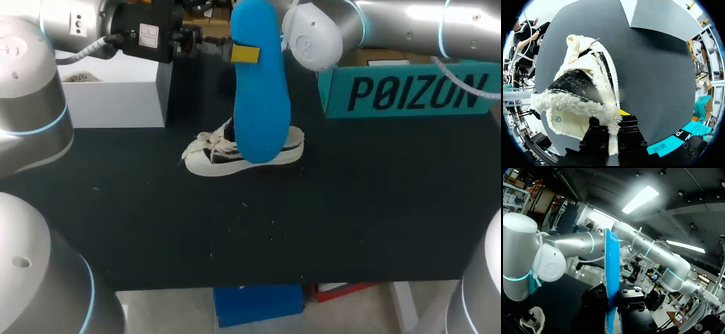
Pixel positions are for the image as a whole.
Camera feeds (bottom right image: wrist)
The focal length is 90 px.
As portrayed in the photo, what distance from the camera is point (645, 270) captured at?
6.777 feet

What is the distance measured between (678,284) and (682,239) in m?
4.636

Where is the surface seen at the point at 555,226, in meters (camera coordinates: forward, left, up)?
(3.261, 2.655, 1.109)

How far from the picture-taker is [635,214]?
13.230 feet

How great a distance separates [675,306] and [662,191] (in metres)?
3.969

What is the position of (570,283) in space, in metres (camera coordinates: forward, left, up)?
(0.639, 0.363, -0.274)

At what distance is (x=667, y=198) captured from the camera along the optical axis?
1884 millimetres

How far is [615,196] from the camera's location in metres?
3.371

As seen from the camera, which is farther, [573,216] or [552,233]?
[573,216]

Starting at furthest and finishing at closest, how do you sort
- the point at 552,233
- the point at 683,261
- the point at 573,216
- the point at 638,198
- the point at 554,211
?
1. the point at 554,211
2. the point at 638,198
3. the point at 573,216
4. the point at 552,233
5. the point at 683,261

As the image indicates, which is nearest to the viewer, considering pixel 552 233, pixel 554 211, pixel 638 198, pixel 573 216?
pixel 552 233

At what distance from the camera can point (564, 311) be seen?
0.358 metres

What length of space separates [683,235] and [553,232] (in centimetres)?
489.2

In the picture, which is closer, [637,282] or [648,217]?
[637,282]

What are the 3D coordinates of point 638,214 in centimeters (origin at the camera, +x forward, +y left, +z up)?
(392.9, -121.2, 177.3)

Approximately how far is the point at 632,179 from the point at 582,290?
115.30 inches

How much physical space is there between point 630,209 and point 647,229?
2695 mm

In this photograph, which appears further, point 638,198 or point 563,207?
point 563,207

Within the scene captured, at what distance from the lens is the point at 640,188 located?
85.89 inches

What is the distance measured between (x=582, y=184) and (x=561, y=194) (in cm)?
117.0

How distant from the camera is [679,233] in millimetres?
3246

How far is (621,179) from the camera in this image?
83.42 inches

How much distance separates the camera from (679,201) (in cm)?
164.9
